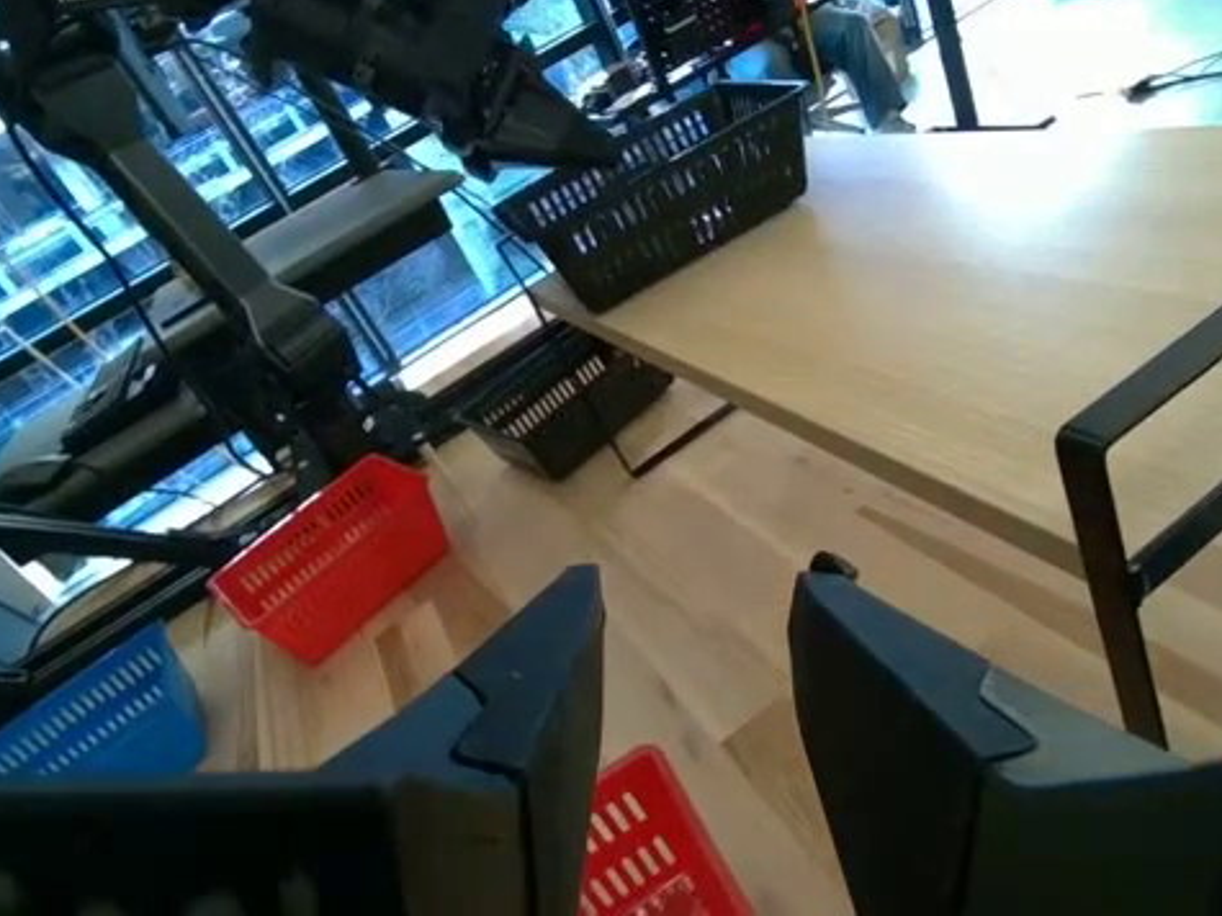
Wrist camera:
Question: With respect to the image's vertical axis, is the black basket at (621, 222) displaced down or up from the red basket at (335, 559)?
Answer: Up.

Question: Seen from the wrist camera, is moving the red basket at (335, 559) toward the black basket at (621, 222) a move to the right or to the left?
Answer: Right.

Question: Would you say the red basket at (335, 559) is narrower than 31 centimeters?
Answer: Yes.

